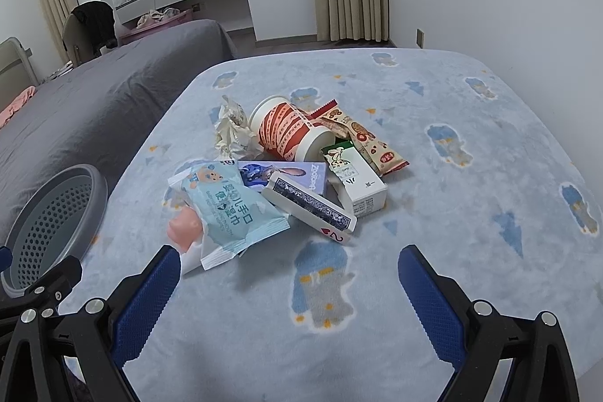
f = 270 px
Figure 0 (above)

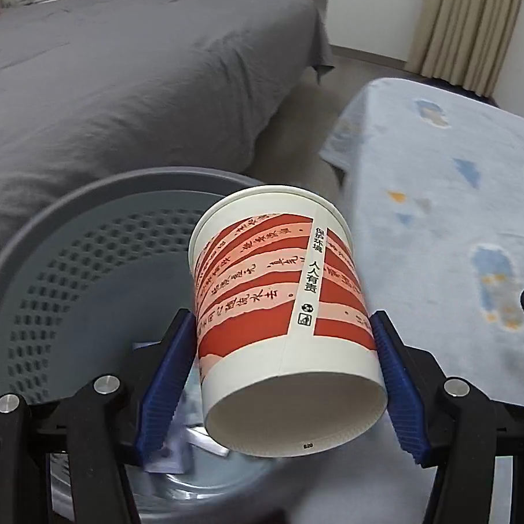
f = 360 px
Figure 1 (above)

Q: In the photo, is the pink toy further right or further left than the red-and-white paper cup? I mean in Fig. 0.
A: left
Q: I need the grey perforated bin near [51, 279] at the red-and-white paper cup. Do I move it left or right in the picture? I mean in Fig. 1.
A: right
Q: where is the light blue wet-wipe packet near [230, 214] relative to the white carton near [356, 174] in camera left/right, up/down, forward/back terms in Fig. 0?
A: left 110 mm; down 32 mm; back 48 mm
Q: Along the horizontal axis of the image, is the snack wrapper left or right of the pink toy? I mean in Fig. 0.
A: right
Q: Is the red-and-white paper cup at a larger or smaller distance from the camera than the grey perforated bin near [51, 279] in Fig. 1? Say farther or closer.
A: closer
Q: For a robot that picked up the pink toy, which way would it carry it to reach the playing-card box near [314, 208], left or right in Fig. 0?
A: right
